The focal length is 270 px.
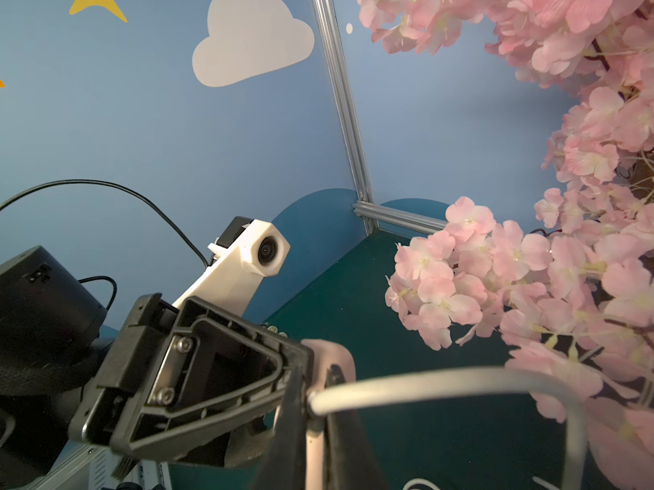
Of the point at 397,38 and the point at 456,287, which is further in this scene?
the point at 456,287

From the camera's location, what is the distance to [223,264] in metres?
0.180

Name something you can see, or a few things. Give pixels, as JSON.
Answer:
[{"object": "white charging cable", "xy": [428, 380]}]

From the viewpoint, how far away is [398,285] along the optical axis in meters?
0.258

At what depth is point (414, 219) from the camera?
0.759 metres

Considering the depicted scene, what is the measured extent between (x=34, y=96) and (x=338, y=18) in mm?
637

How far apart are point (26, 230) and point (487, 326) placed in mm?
666

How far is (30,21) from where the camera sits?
1.225 feet

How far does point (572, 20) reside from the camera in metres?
0.179

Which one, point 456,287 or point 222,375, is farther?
point 456,287

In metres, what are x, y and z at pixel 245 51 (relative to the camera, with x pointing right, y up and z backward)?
(-0.181, 0.402, -0.580)

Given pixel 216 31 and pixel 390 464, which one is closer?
pixel 390 464

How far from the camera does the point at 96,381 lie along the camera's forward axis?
129 mm

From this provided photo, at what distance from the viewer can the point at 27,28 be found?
0.372 metres

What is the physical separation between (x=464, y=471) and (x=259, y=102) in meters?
0.723

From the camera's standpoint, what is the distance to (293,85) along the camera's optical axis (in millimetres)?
669

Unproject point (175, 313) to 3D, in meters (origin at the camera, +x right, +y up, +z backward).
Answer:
(-0.088, -0.037, -0.157)

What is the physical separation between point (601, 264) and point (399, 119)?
56.1 cm
